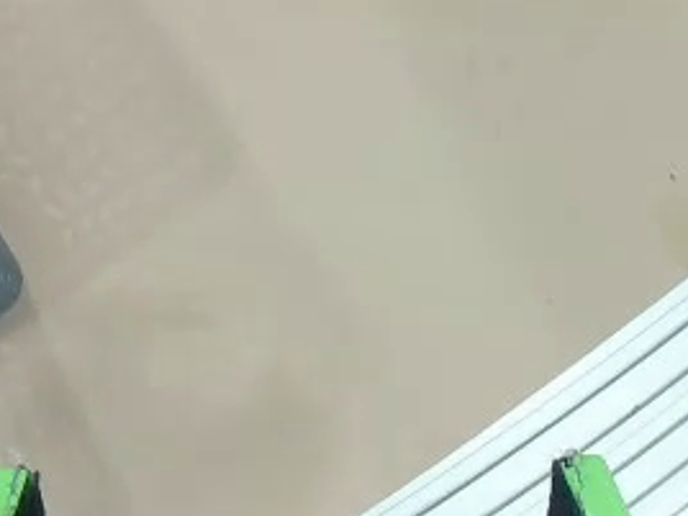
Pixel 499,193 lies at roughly 500 mm from the camera.
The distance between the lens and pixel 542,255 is 502 mm.
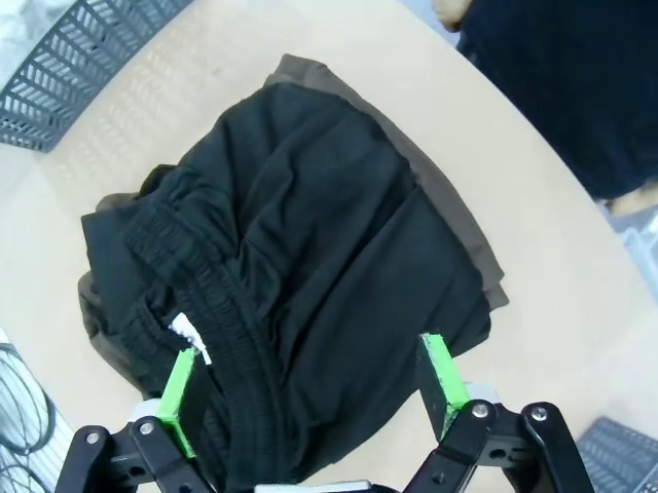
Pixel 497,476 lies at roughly 328 mm from the camera.
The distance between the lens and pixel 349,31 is 332 mm.
